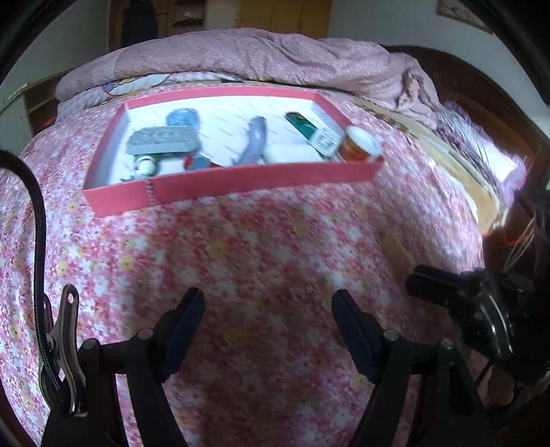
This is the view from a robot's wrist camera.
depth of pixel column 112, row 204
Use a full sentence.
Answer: Pixel column 112, row 204 sits 5.0 inches from the camera.
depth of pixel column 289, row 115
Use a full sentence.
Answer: Pixel column 289, row 115 sits 10.2 inches from the camera.
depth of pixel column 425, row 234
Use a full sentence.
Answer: Pixel column 425, row 234 sits 7.8 inches from the camera.
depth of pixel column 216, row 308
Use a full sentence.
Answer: Pixel column 216, row 308 sits 4.6 inches from the camera.
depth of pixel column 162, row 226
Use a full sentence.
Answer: Pixel column 162, row 226 sits 5.5 inches from the camera.
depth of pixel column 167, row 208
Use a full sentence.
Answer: Pixel column 167, row 208 sits 6.0 inches from the camera.
